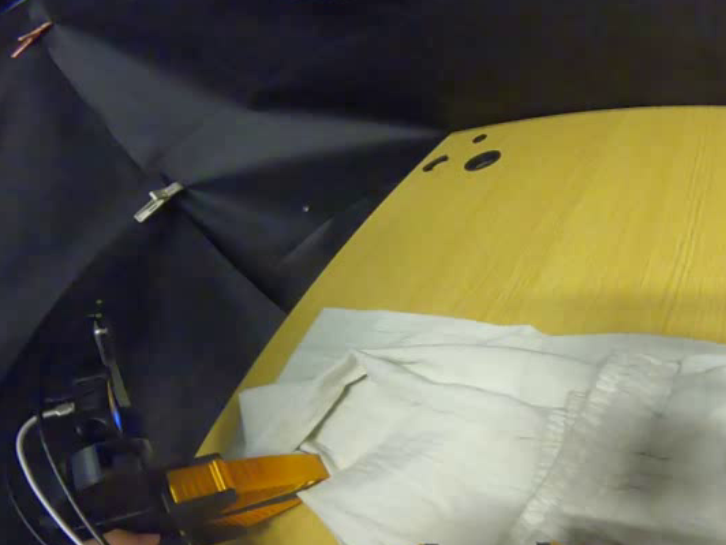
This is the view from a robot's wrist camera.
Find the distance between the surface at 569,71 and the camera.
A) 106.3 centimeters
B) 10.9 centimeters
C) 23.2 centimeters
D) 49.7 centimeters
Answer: D
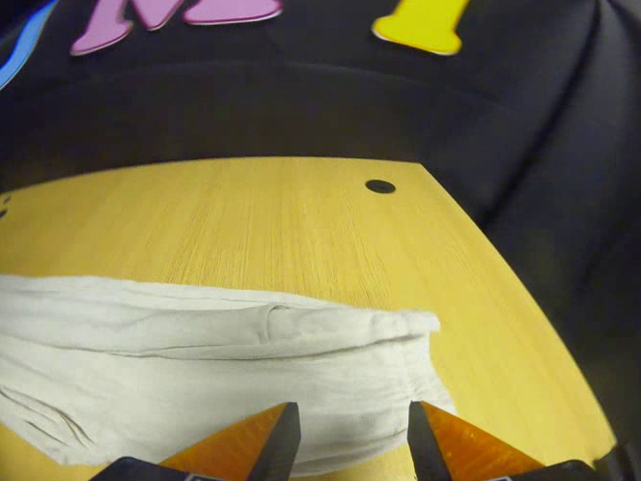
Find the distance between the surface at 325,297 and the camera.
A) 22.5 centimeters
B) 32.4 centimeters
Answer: B
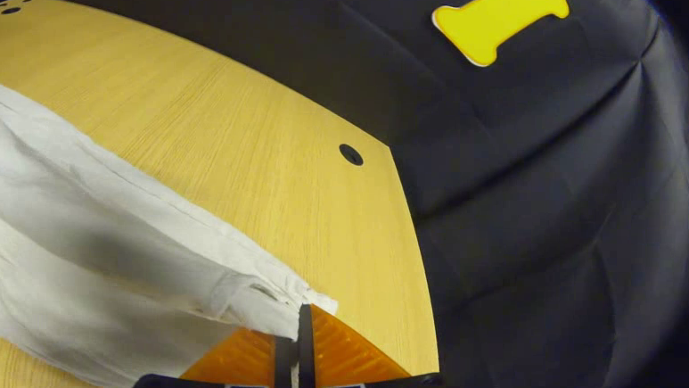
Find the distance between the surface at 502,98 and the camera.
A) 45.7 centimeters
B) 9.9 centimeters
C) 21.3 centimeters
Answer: A
